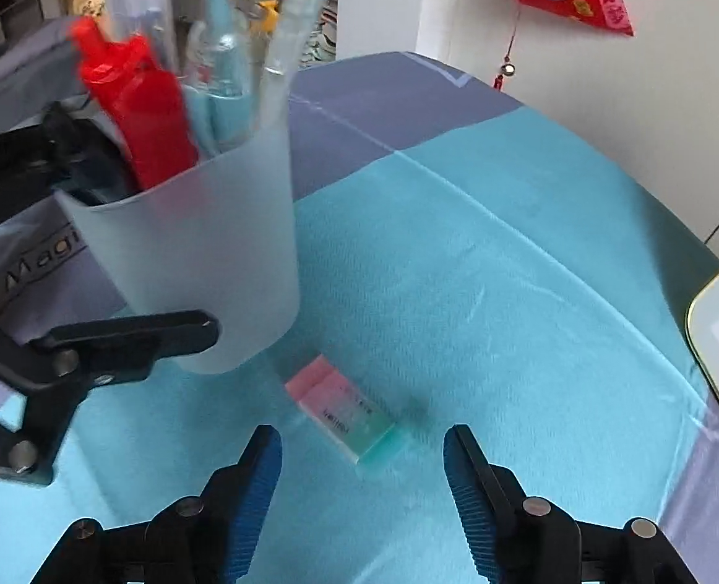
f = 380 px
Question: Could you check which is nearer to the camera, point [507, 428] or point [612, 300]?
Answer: Point [507, 428].

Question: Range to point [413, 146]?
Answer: Approximately 25.1 centimeters.

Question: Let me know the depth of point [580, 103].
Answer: Approximately 43.4 centimeters.

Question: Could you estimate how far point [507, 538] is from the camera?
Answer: Approximately 6.4 centimeters.

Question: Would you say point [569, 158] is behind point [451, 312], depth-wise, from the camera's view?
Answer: Yep.

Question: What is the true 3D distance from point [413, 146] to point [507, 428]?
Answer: Approximately 19.4 centimeters.

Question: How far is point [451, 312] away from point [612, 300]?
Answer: Approximately 10.2 centimeters.

